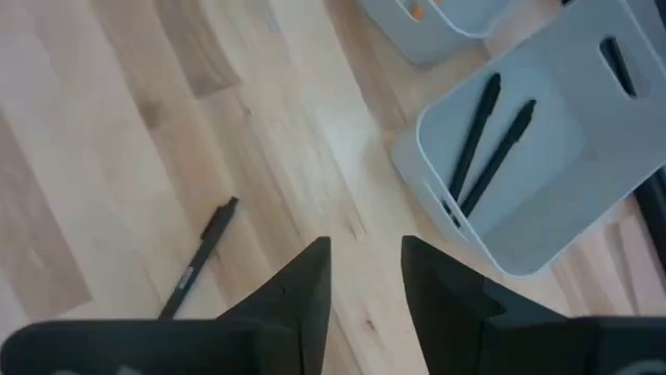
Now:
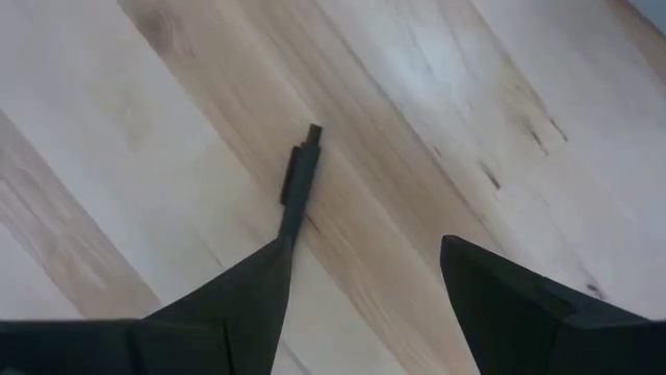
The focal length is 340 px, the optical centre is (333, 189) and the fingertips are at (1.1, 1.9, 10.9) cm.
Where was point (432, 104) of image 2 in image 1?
[303, 201]
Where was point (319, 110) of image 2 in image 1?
[239, 189]
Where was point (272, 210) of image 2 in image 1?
[193, 242]
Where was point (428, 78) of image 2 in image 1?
[303, 187]
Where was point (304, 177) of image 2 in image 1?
[220, 226]
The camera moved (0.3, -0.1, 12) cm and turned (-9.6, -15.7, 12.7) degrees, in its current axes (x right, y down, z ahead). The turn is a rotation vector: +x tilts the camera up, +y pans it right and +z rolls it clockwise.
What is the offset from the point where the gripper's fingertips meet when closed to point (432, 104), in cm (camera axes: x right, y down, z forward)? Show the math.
Match in image 1: (303, 201)
Lens distortion: small
With the camera's turn undone = (303, 201) rotated by (9.6, 15.7, -12.7) degrees = (394, 140)
Disparity in x = 394 - 432 = -38 px
Pixels from centre = 394 - 333 = 61 px
Depth = (focal length × move right - pixels from centre × move ahead) / disparity = (340 × 0.3 - 61 × 12) / (-38) = (102 - 732) / (-38) = -630 / (-38) = 16.6 cm
Right of the camera = (x - centre x) × depth / focal length = (432 - 333) × 16.6 / 340 = 4.8 cm
Down from the camera = (y - centre y) × depth / focal length = (104 - 189) × 16.6 / 340 = -4.2 cm
Offset = (right, down, depth) - fingertips = (4.8, -4.2, 16.6) - (1.1, 1.9, 10.9) = (3.7, -6.1, 5.7) cm
Between the fingers? no
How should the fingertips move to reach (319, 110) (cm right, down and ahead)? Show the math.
Match in image 1: (239, 189)
Lens distortion: small
With the camera's turn undone = (239, 189) rotated by (9.6, 15.7, -12.7) degrees = (329, 143)
Disparity in y = 143 - 110 = 33 px
Pixels from centre = 143 - 189 = -46 px
Depth = (focal length × move down - pixels from centre × move ahead) / disparity = (340 × (-0.1) - (-46) × 12) / 33 = (-34 - (-552)) / 33 = 518 / 33 = 15.7 cm
Right of the camera = (x - centre x) × depth / focal length = (319 - 333) × 15.7 / 340 = -0.6 cm
Down from the camera = (y - centre y) × depth / focal length = (110 - 189) × 15.7 / 340 = -3.6 cm
Offset = (right, down, depth) - fingertips = (-0.6, -3.6, 15.7) - (1.1, 1.9, 10.9) = (-1.7, -5.5, 4.8) cm
Between the fingers? no
